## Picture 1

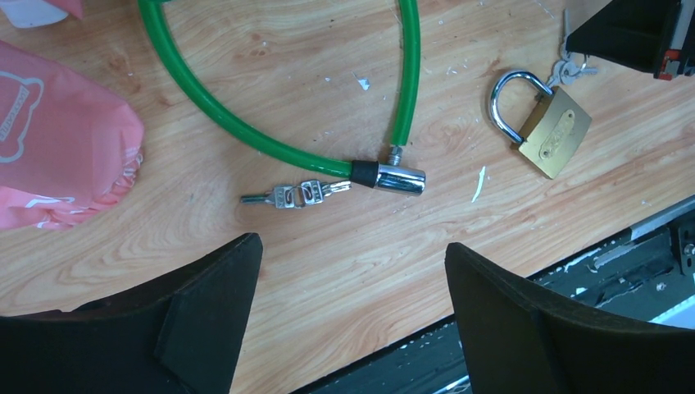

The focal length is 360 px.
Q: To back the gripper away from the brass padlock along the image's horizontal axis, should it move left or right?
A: left
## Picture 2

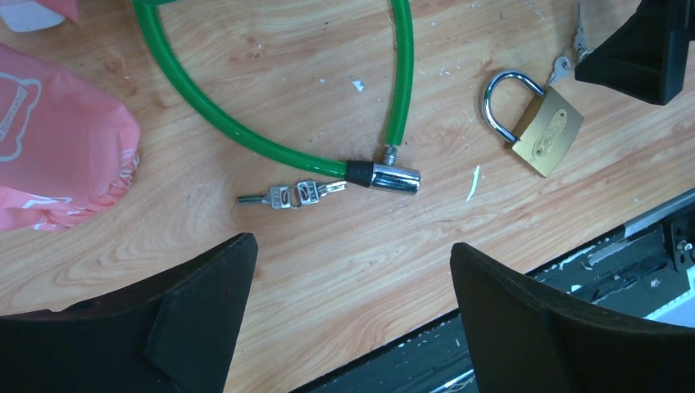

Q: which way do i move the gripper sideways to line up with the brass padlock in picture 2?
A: right
